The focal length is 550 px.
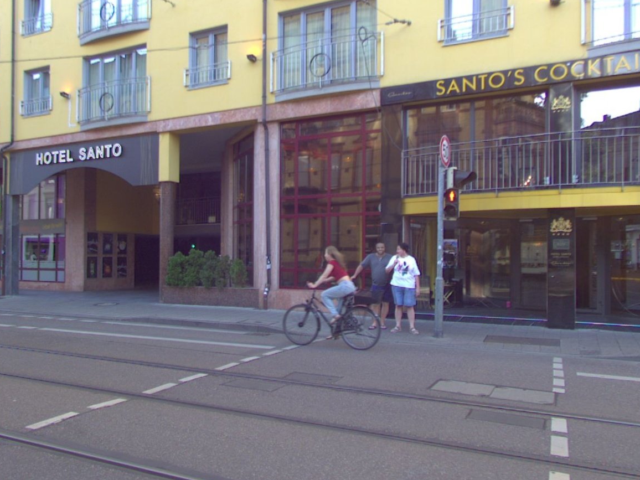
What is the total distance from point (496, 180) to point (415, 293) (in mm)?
3340

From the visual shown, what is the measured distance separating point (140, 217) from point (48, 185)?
3988 millimetres

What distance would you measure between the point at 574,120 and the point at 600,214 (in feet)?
9.07

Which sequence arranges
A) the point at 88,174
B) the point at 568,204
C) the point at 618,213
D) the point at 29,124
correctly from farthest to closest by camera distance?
the point at 88,174, the point at 29,124, the point at 618,213, the point at 568,204

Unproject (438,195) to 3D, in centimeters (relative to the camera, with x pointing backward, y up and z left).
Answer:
(-1264, 97, -260)

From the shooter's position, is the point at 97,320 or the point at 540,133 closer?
the point at 540,133

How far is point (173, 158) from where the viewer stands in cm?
1594

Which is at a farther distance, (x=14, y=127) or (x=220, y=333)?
(x=14, y=127)

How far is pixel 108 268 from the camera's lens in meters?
22.0

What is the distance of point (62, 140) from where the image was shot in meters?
17.4

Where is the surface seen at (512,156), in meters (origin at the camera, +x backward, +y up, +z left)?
(-12.46, 1.75, -4.13)

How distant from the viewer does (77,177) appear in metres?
20.9

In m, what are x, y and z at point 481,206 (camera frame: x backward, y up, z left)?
(-11.90, 0.68, -3.33)

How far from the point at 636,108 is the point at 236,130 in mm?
9928

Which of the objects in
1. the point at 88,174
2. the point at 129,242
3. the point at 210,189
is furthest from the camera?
the point at 210,189

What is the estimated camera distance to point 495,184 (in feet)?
41.1

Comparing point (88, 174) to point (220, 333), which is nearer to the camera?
point (220, 333)

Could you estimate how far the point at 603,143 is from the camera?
11914 millimetres

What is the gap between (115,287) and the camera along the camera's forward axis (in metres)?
22.3

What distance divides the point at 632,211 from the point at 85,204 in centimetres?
1794

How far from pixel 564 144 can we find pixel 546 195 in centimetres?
111

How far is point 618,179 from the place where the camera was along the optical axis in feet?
38.6

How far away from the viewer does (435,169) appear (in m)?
13.1
